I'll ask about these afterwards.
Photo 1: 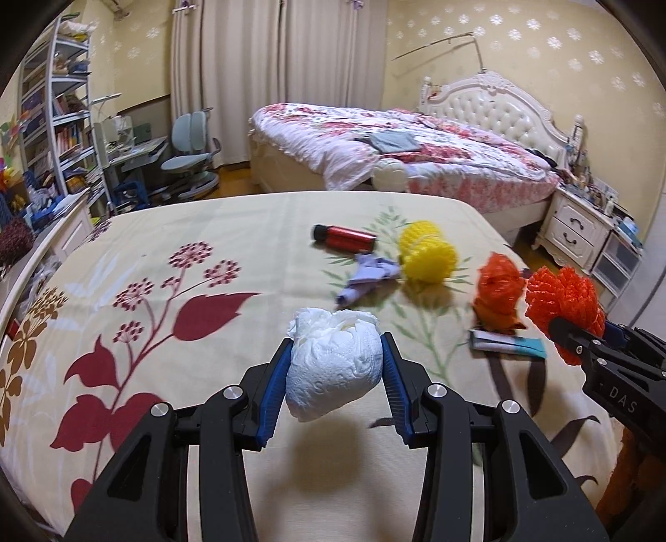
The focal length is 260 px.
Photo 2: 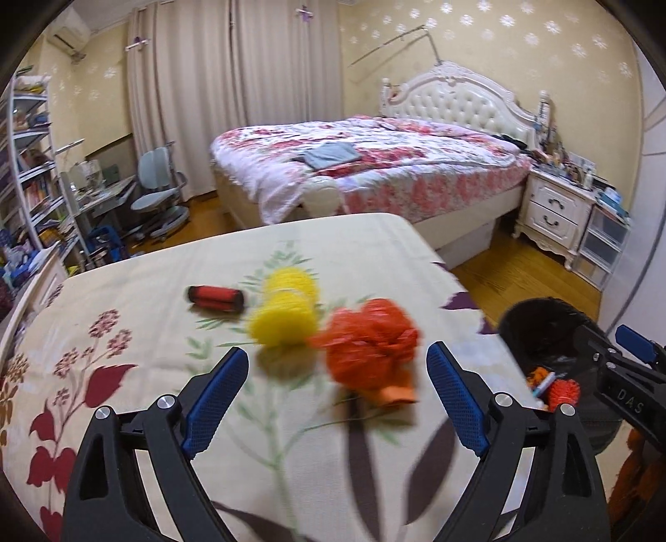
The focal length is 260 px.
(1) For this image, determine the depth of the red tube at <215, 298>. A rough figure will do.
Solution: Approx. 0.23m
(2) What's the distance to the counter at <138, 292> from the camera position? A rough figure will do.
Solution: Approx. 0.28m
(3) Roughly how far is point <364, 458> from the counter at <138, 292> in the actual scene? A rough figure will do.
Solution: Approx. 0.34m
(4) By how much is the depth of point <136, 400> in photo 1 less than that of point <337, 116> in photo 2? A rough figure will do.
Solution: 2.67m
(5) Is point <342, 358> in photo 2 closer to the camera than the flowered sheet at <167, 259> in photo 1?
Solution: Yes
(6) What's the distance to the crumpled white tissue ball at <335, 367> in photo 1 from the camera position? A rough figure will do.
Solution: Approx. 0.09m
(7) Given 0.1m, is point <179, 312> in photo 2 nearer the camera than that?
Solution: No
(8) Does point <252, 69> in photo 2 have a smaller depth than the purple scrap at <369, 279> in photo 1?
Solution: No
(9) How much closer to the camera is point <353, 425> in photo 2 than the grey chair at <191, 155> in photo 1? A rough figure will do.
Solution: 1.79m
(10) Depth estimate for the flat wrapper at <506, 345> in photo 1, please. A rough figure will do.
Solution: Approx. 0.18m
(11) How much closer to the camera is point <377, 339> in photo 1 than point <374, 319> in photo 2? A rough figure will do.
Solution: 0.05m
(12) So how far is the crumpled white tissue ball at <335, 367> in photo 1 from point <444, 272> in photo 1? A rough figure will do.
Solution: Approx. 0.17m
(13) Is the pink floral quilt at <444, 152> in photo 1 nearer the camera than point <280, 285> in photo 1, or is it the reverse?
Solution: Point <280, 285> in photo 1
